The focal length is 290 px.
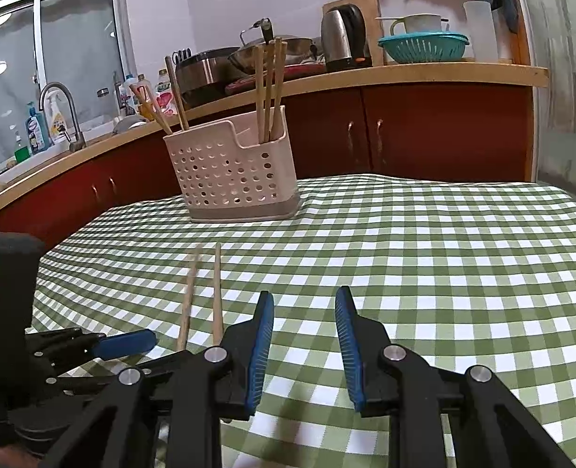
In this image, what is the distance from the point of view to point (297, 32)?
1109mm

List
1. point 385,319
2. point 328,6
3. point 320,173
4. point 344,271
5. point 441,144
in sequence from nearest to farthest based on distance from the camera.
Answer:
point 385,319 → point 344,271 → point 441,144 → point 320,173 → point 328,6

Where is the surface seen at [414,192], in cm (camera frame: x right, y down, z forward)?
(17.7, -5.8, 37.7)

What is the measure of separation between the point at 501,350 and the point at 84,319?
15.80 inches

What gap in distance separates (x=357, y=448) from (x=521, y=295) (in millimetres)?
173

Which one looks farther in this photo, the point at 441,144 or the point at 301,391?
the point at 441,144

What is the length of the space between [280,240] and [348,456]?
255 mm

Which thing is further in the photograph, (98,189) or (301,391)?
(98,189)

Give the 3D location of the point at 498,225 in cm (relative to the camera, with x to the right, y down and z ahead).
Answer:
(23.6, -0.8, 26.3)

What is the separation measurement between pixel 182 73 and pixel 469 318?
49.44 inches

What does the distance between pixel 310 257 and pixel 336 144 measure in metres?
0.464

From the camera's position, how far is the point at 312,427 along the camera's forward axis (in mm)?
138

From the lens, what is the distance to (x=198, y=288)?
0.290 m

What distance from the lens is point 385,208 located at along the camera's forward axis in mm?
358

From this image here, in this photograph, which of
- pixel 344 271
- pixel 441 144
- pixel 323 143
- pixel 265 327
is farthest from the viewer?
pixel 323 143

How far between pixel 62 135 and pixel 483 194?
1655 mm

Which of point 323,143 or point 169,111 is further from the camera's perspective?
point 169,111

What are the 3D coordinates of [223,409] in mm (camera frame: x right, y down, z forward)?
(-18, 48, 67)

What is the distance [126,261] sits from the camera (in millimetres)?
381

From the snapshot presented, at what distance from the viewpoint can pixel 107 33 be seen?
46.80 inches

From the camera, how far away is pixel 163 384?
0.242 feet

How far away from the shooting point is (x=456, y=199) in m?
0.337

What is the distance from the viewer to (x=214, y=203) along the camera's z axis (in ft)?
1.370
